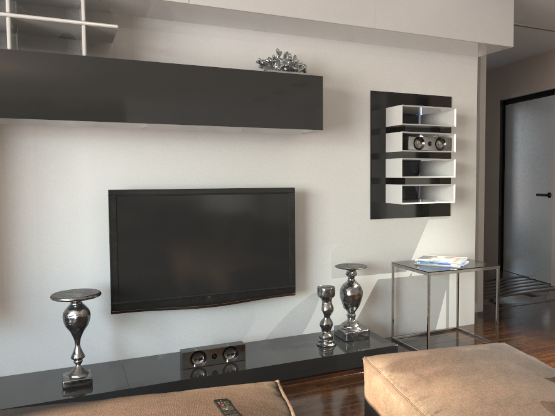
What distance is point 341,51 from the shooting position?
3.73 metres

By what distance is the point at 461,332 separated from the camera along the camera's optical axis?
13.2 ft

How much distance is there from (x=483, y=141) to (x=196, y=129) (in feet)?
8.31

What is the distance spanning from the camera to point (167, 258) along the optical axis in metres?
3.28

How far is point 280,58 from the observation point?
3.44 m

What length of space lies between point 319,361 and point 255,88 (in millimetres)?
1632

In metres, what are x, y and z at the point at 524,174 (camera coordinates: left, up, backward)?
(-2.85, 0.39, -6.12)

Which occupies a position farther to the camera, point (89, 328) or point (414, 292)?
point (414, 292)

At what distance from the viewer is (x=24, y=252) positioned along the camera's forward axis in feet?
10.3

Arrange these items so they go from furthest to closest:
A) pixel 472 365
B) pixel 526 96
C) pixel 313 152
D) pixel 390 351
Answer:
pixel 526 96, pixel 313 152, pixel 390 351, pixel 472 365

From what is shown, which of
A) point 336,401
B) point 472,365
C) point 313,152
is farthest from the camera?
point 313,152

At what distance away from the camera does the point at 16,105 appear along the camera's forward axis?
275 cm

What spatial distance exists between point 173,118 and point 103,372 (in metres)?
1.44

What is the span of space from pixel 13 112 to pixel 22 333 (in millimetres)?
1215

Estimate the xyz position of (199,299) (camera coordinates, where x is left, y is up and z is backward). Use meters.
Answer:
(0.46, -0.54, -3.35)

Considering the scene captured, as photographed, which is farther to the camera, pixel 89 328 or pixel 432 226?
pixel 432 226

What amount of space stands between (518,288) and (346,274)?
2.80m

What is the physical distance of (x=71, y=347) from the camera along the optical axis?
3257 millimetres

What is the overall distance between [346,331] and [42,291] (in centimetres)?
180

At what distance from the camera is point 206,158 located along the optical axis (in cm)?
346

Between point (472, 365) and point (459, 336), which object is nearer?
point (472, 365)

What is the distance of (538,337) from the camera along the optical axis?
3.84 metres

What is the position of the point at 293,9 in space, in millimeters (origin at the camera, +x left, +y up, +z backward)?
(-95, 1145, -3193)
